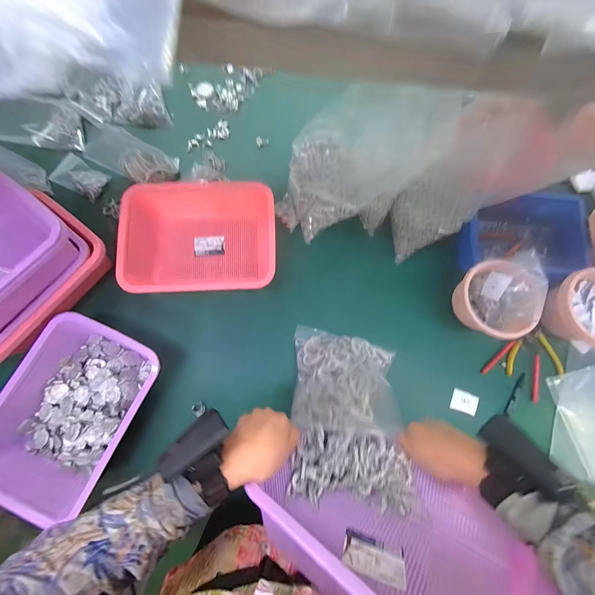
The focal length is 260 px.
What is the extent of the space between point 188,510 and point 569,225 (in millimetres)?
857

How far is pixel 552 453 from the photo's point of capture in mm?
534

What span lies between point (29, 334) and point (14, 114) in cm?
61.9

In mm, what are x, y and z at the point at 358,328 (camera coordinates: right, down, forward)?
(153, 77, 644)

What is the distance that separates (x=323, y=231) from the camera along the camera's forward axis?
614mm

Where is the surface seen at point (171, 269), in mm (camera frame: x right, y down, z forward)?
(-281, -62, 572)

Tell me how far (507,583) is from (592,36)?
1.522ft

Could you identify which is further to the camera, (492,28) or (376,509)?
(376,509)

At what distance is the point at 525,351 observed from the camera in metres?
0.559

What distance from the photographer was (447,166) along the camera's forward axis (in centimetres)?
44.1

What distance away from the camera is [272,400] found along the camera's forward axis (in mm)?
598

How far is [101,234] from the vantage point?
1.991ft

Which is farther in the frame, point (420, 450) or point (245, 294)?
point (245, 294)

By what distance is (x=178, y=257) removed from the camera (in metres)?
0.575

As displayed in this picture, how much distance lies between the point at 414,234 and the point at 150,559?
631mm

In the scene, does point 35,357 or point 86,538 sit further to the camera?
point 35,357

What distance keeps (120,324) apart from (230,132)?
1.731 feet

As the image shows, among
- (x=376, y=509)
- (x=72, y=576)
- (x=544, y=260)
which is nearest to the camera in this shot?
(x=72, y=576)

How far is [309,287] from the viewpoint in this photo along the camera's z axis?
2.088 feet

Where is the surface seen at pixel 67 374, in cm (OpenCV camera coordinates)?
(-44.9, 15.1, 50.1)

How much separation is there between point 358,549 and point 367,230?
1.843 feet

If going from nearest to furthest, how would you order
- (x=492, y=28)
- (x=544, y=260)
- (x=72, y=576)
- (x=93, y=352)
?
(x=492, y=28)
(x=72, y=576)
(x=93, y=352)
(x=544, y=260)

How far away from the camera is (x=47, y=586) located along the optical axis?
0.204 metres
